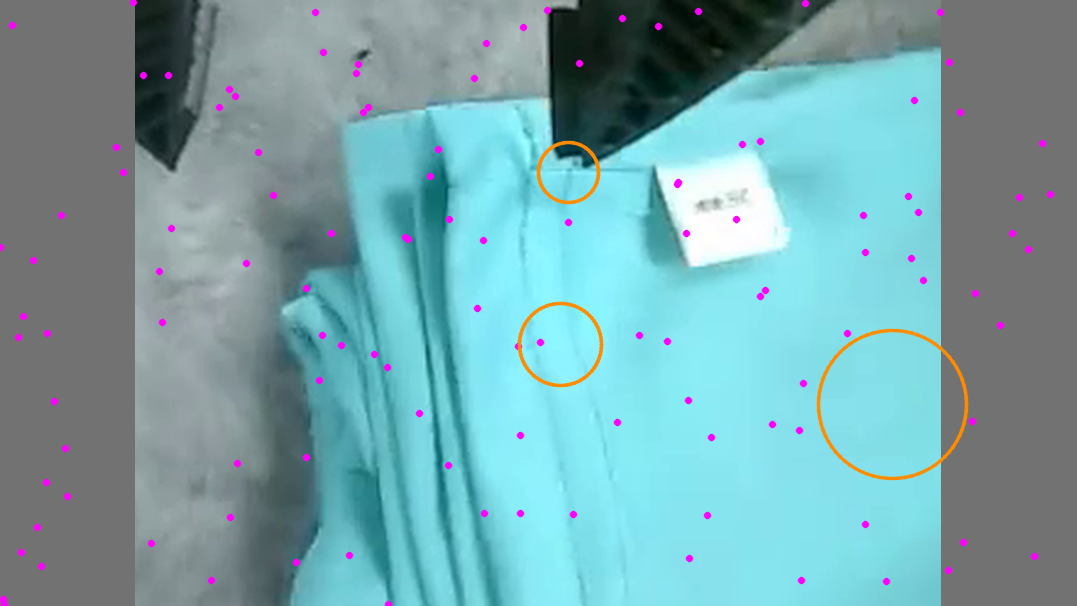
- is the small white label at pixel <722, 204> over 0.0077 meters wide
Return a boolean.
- true
